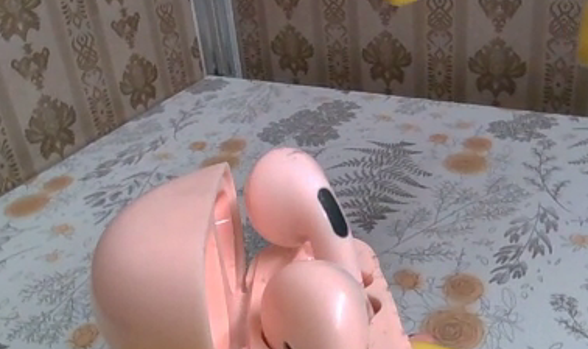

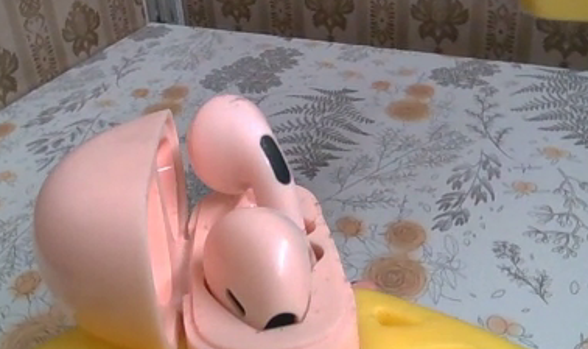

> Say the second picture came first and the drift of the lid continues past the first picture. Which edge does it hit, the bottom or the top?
The bottom
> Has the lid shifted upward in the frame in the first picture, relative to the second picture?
No
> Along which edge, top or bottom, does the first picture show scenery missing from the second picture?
Top
